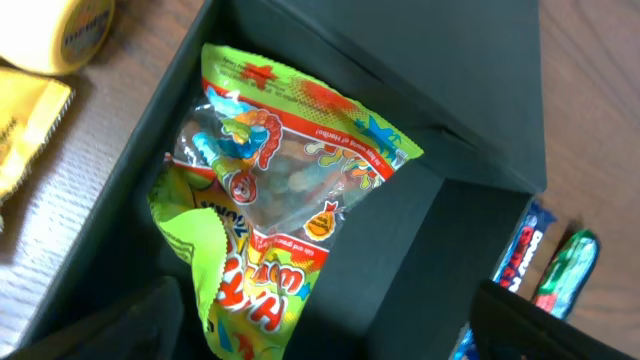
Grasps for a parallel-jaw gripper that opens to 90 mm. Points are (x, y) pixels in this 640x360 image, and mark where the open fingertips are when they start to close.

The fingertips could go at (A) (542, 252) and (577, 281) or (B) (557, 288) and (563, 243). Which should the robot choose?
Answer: A

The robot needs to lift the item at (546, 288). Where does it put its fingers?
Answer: [[539, 308], [578, 222]]

